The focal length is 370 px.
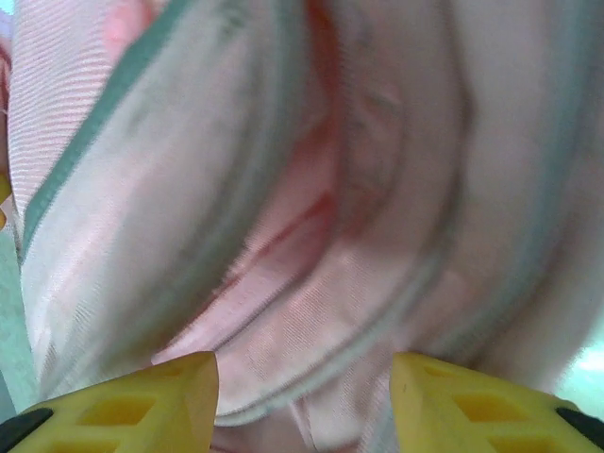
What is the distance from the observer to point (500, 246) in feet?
0.261

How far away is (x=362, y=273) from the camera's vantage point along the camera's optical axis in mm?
96

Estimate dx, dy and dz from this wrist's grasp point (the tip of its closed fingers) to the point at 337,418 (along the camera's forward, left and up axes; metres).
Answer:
(0.015, -0.010, -0.020)

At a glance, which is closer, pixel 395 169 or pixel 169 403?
pixel 169 403

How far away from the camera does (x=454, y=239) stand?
0.084 m

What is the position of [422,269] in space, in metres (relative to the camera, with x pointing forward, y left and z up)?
(0.089, -0.029, -0.009)

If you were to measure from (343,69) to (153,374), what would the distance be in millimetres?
79

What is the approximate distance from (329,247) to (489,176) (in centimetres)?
4.2

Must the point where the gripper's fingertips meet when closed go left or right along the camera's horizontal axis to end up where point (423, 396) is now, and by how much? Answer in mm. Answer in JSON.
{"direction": "right", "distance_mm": 23}

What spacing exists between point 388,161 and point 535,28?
3.8 centimetres

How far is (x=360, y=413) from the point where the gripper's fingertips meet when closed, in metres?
0.026

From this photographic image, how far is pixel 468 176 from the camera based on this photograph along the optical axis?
0.081 m

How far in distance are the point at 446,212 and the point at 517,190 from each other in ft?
0.049

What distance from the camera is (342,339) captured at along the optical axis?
3.88 inches

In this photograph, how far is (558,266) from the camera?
7.9cm

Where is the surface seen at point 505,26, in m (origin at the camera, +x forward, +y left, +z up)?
(0.072, -0.040, 0.040)

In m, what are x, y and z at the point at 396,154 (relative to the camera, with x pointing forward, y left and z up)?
(0.088, -0.022, 0.018)

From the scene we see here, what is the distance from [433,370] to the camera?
79 mm

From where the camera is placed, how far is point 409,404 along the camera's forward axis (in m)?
0.080

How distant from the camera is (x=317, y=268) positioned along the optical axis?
10.1 cm

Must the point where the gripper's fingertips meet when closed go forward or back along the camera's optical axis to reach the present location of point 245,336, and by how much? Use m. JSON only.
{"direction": "forward", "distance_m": 0.021}

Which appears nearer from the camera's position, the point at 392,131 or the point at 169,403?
the point at 169,403

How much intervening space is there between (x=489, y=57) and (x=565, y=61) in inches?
0.53
